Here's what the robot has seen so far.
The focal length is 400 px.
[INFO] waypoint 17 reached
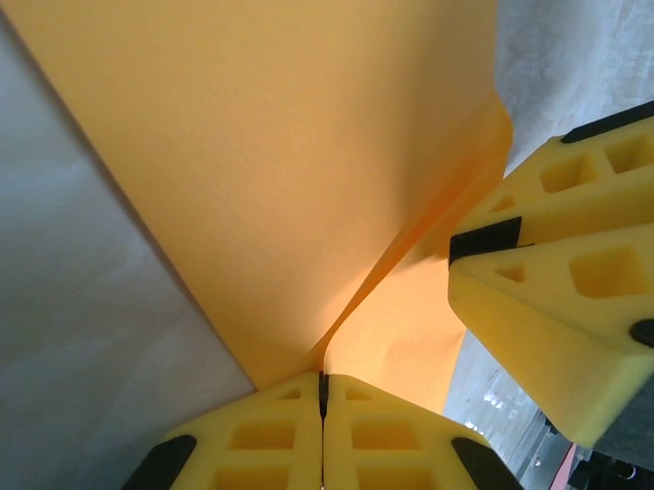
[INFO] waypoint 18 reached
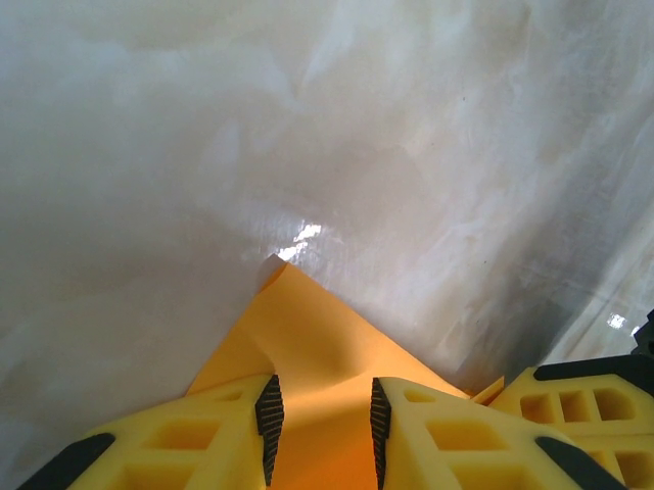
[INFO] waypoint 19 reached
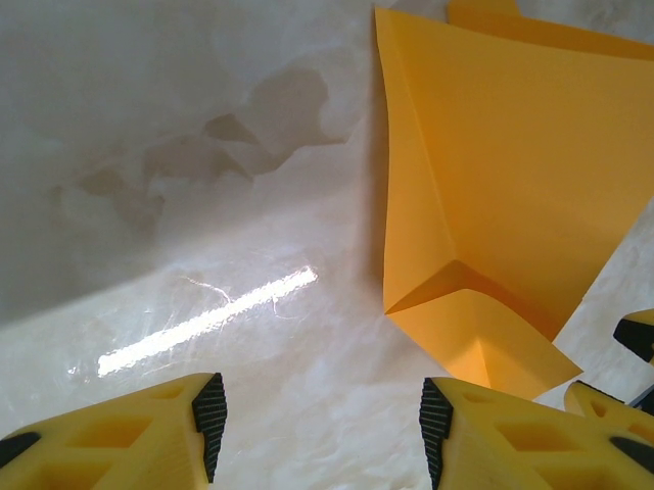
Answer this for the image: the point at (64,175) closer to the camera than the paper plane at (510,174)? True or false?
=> True.
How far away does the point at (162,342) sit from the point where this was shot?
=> 5 inches.
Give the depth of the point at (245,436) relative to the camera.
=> 6 inches.
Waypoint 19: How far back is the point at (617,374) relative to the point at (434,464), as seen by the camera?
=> 8 inches.
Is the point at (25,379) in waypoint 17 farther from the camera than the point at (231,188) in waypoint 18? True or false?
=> False.
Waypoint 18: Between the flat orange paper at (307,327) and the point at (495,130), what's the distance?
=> 3 inches.
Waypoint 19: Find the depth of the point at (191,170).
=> 5 inches.
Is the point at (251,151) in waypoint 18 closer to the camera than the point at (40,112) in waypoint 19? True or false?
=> True.
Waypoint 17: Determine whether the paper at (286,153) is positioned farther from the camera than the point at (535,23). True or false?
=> False.
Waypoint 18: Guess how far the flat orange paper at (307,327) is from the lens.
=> 4 inches.
